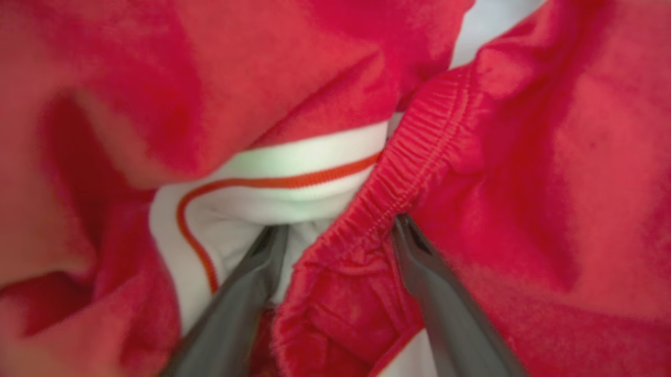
The distance from the camera to the surface at (458, 363) is 5.8 cm.
